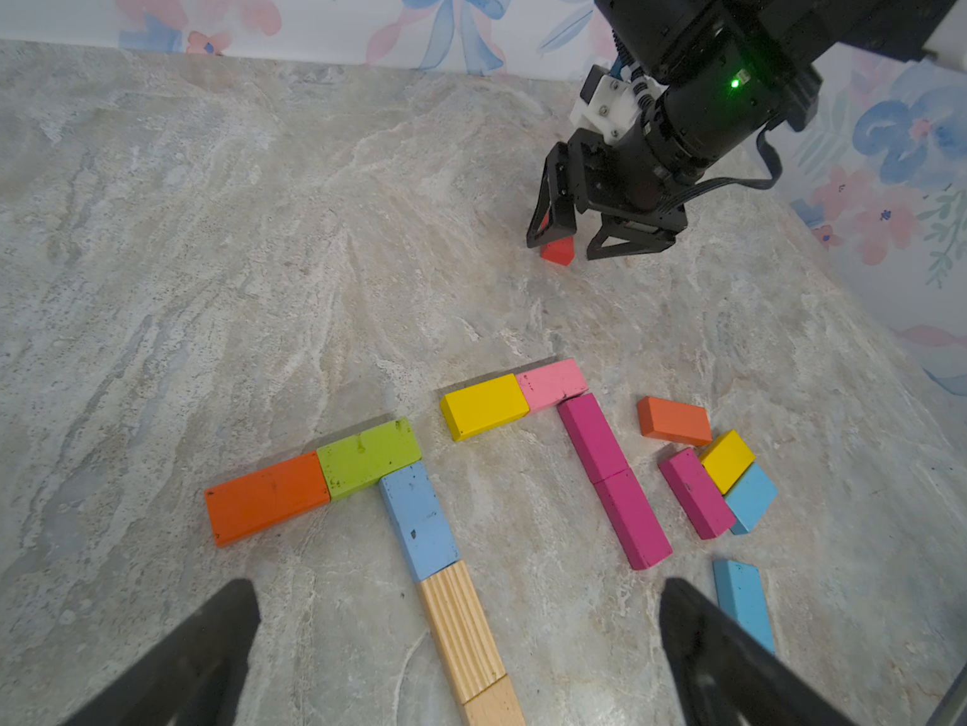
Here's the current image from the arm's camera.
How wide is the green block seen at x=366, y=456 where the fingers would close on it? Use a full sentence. The green block seen at x=366, y=456 has a width of 29 mm.
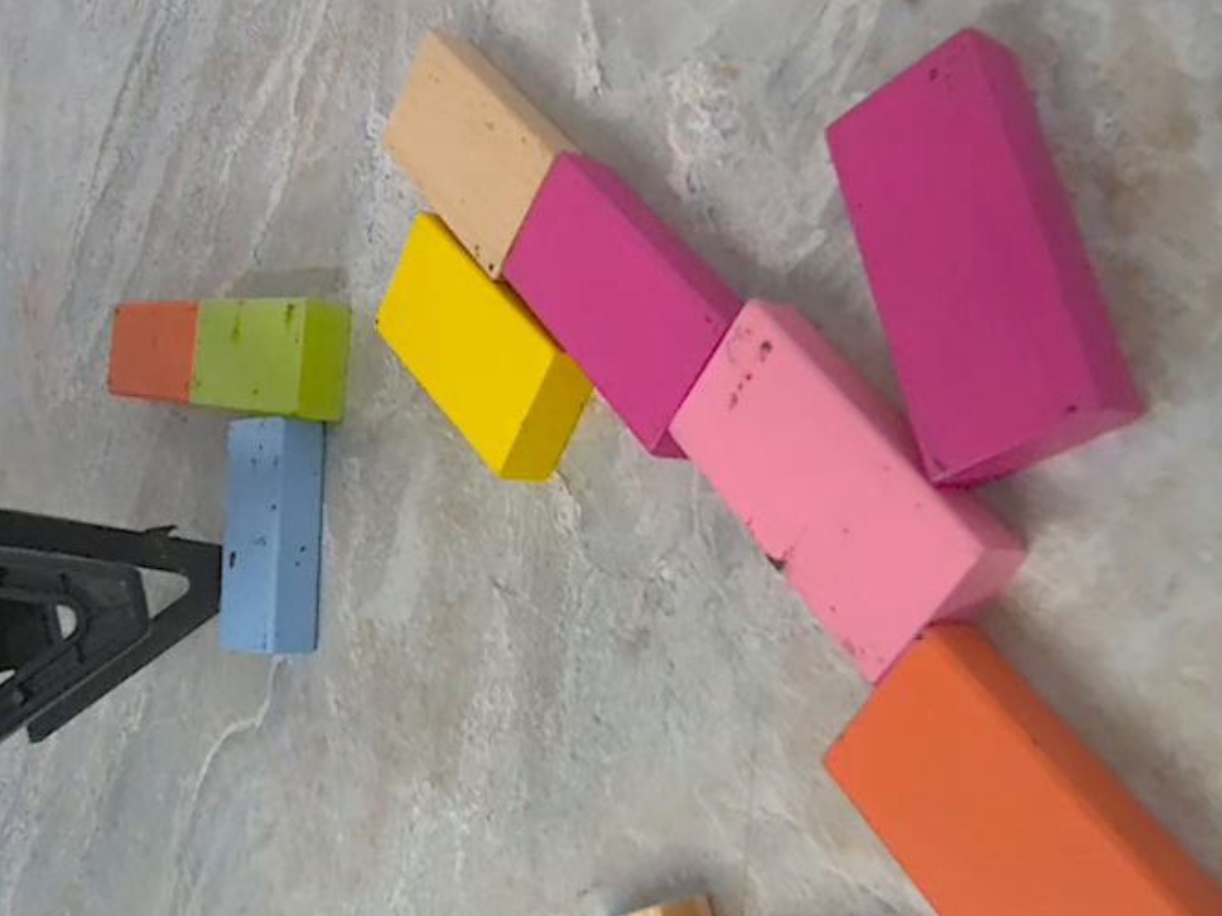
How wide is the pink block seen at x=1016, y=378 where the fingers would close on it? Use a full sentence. The pink block seen at x=1016, y=378 has a width of 31 mm.
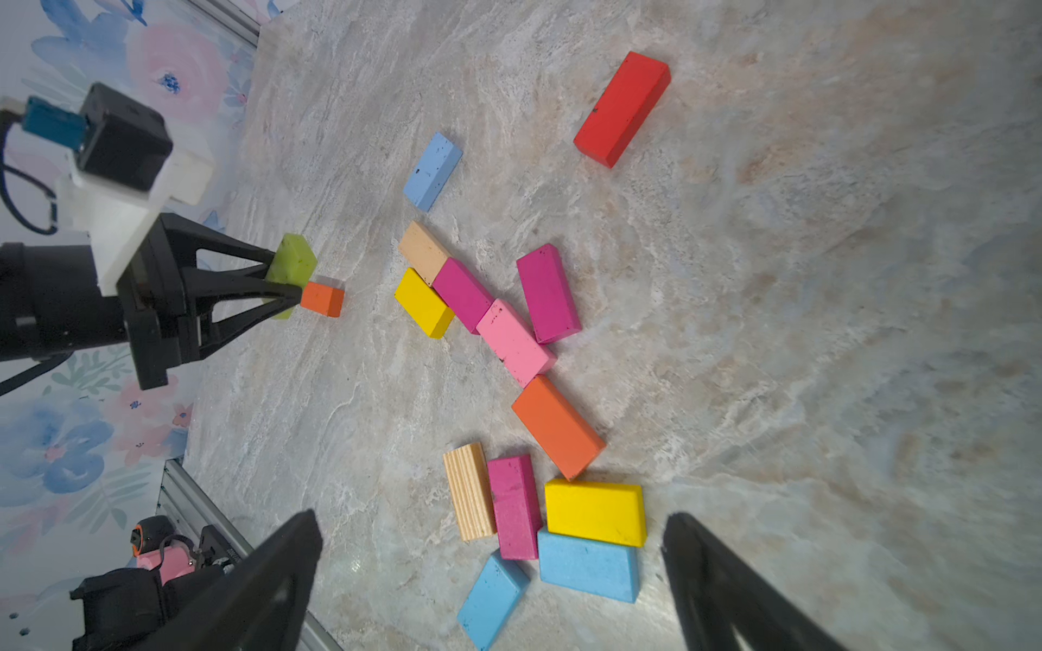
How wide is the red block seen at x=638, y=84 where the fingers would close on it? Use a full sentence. The red block seen at x=638, y=84 has a width of 32 mm.
